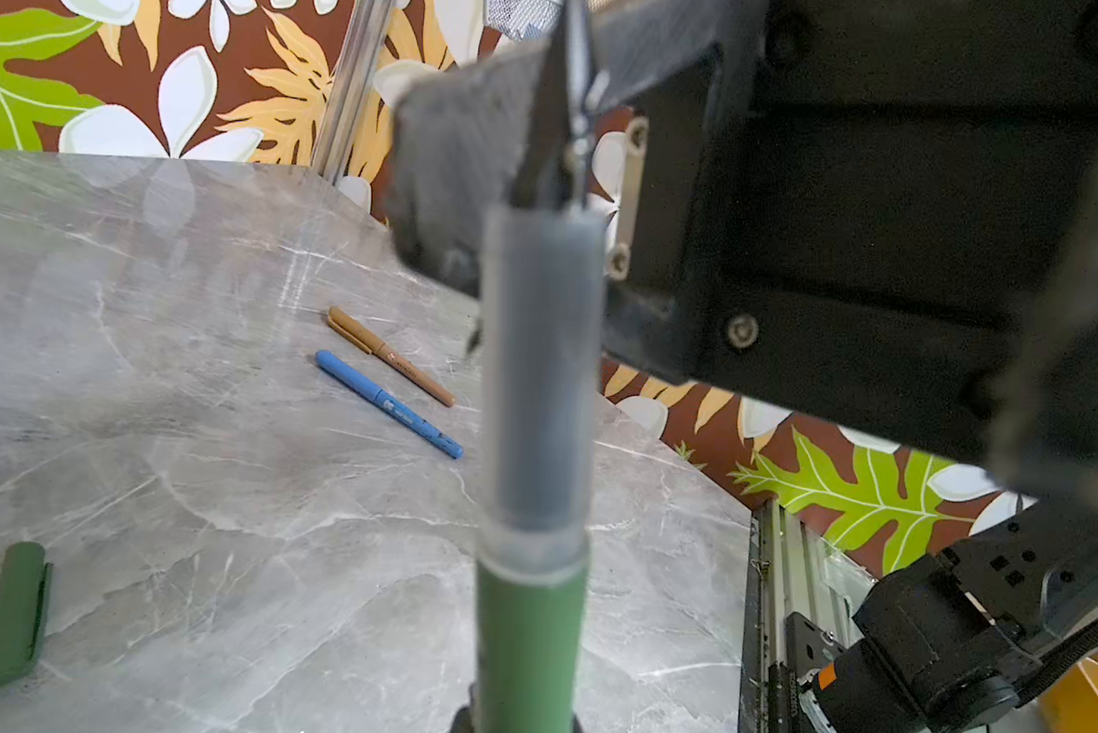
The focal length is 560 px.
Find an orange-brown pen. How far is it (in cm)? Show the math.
Location: (340, 321)
Edges: (327, 312), (454, 404)
Apparent size = sqrt((454 - 327)**2 + (404 - 312)**2) = 157 px
Actual size ~ 13.6 cm
Depth = focal length * actual size / apparent size = 560 * 13.6 / 157 = 48.5 cm
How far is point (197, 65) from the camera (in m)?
0.558
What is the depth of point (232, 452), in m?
0.348
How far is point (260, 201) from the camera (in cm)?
61.1
